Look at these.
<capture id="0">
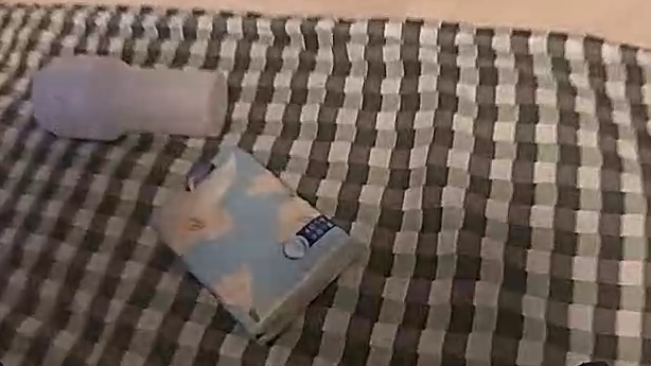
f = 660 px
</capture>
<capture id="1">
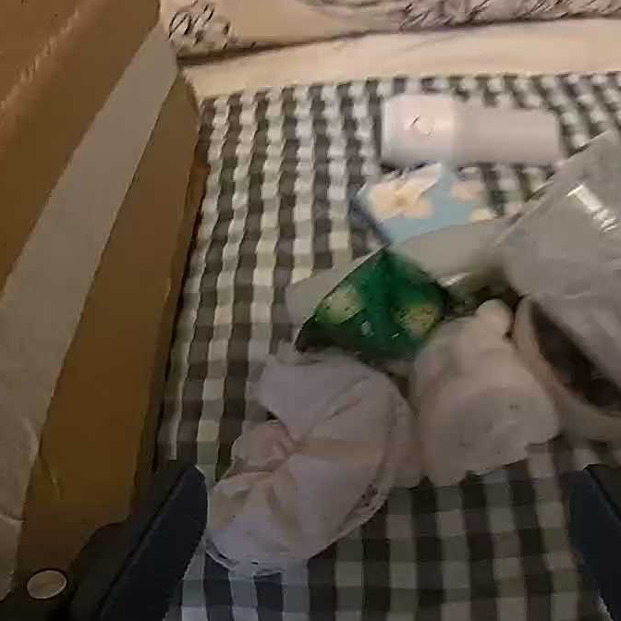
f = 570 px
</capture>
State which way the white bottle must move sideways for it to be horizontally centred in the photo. Left
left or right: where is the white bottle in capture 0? Left
